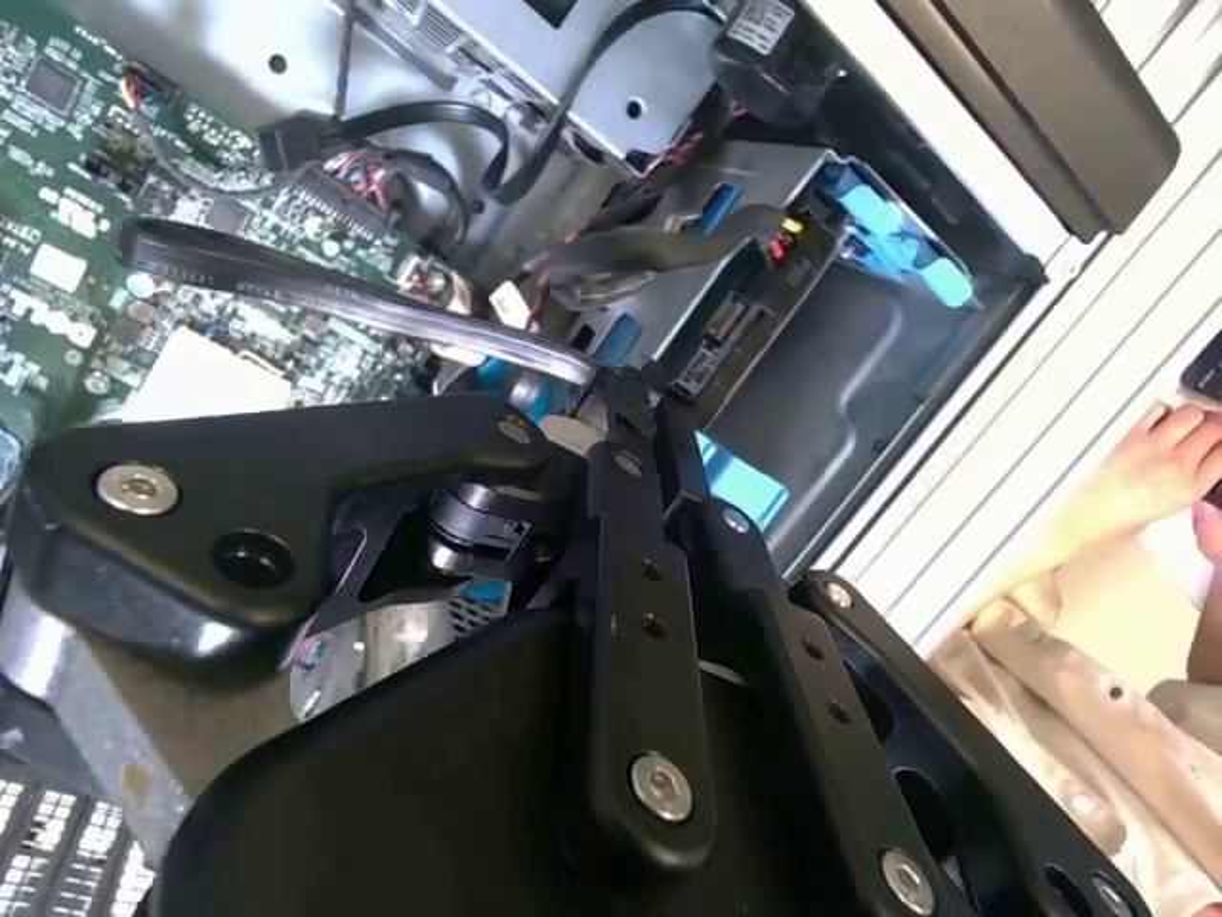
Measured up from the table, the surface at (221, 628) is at 10 inches.
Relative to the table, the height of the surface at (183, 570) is 10 inches.
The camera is 12 inches above the table.
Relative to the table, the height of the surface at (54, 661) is 10 inches.
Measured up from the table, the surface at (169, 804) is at 10 inches.
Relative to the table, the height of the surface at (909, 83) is 6 inches.
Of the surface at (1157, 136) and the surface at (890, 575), the surface at (1157, 136) is higher.
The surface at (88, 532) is 10 inches above the table.
